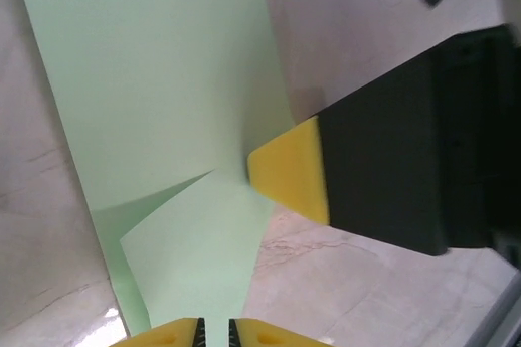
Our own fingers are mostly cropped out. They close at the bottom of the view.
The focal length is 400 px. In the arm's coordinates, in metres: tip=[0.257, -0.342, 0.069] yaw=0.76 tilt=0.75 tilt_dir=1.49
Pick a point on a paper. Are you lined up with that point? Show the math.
Paper: at (191, 254)
Spot straight below the gripper: (134, 295)
Error right in the picture ≈ 0.022 m
Error up in the picture ≈ 0.012 m
Picture right, in the arm's axes = (cos(yaw), sin(yaw)) = (cos(0.76), sin(0.76)) = (0.725, 0.689)
Picture up, in the arm's axes = (-sin(yaw), cos(yaw)) = (-0.689, 0.725)
Move = error right * picture right + error up * picture up = 0.022 * (0.725, 0.689) + 0.012 * (-0.689, 0.725) = (0.008, 0.024) m
New position = tip + move = (0.257, -0.342) + (0.008, 0.024) = (0.265, -0.318) m
Distance to move = sqrt(0.008^2 + 0.024^2) = 0.025 m
Lined up (within 0.02 m)? 0.025 >= 0.02, so no
